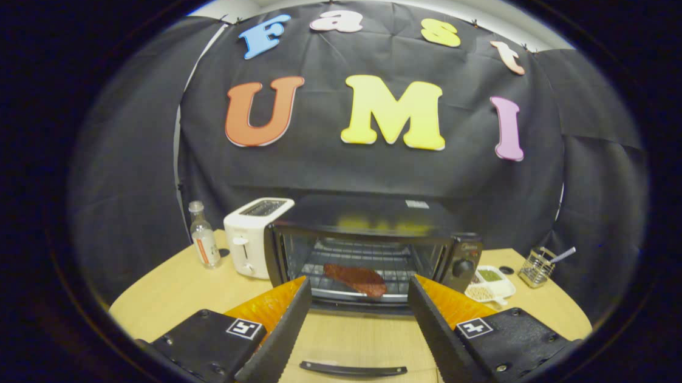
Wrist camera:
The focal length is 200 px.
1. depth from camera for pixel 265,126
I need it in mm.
About 610 mm
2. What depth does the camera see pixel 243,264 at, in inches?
About 14.8 in
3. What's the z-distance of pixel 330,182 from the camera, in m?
About 0.616 m
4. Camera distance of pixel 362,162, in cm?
About 60.3 cm
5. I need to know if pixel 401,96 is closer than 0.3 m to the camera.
No
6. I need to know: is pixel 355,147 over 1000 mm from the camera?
No
